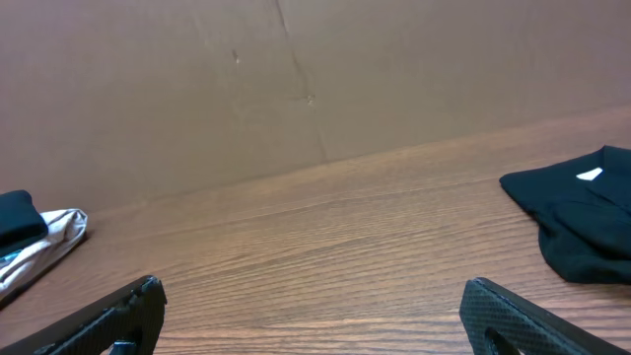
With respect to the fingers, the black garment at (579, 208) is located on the right.
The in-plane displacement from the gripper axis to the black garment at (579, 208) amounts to 10.6 inches right and 3.6 inches down.
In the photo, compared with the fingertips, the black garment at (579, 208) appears higher.
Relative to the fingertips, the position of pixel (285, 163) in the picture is higher.
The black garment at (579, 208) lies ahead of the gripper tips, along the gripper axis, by 8.2 inches.
